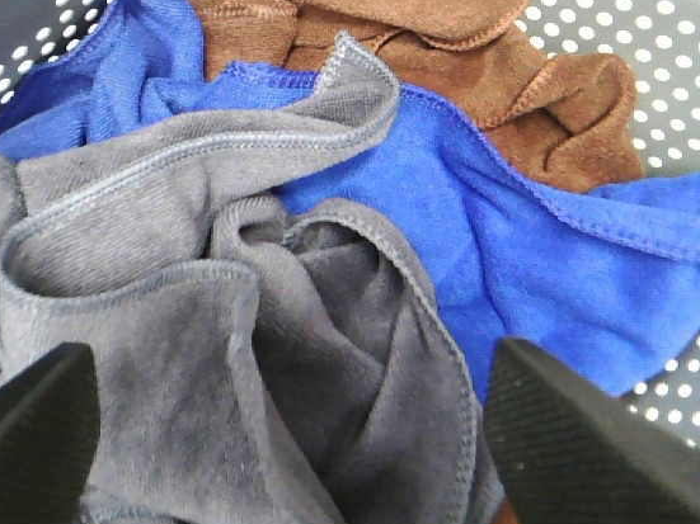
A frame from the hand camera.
Laterally, the blue cloth @ (591, 274) lies away from the gripper tips by one hundred twelve millimetres right.
